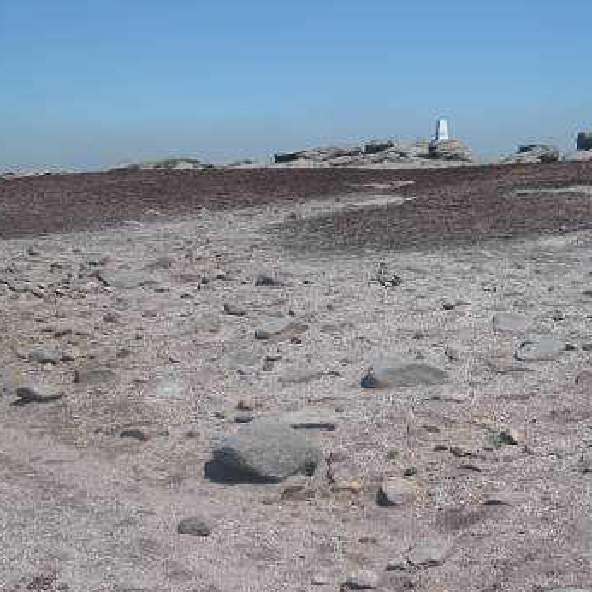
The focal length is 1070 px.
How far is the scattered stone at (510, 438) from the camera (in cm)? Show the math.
Edge pixels: (494, 437), (524, 439)
Physical size ≈ 14.7 cm
Size in the image = √((524 − 494)² + (439 − 437)²) = 30 px
Distance = focal length × physical size / size in the image = 1070 × 14.7 / 30 = 524.3 cm
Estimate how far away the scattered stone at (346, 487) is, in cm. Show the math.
Edge pixels: (330, 486), (363, 486)
Physical size ≈ 14.4 cm
Size in the image = 363 − 330 = 33 px
Distance = focal length × physical size / size in the image = 1070 × 14.4 / 33 = 466.9 cm
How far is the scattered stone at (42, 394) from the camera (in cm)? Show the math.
Edge pixels: (14, 395), (63, 393)
Physical size ≈ 29.2 cm
Size in the image = √((63 − 14)² + (395 − 393)²) = 49 px
Distance = focal length × physical size / size in the image = 1070 × 29.2 / 49 = 637.6 cm
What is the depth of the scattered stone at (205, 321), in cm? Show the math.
Edge pixels: (194, 323), (220, 323)
Physical size ≈ 19.4 cm
Size in the image = 220 − 194 = 26 px
Distance = focal length × physical size / size in the image = 1070 × 19.4 / 26 = 798.4 cm
